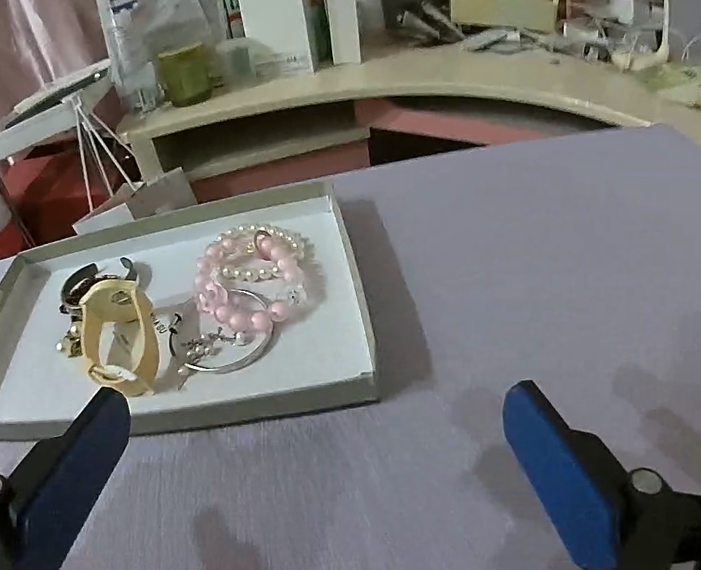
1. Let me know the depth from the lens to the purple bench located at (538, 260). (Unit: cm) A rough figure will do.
roughly 29 cm
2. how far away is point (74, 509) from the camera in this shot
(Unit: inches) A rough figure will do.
roughly 3 in
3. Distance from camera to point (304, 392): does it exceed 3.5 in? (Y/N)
Y
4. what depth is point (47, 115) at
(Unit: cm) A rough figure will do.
roughly 52 cm
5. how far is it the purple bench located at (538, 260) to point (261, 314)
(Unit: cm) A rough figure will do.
roughly 19 cm
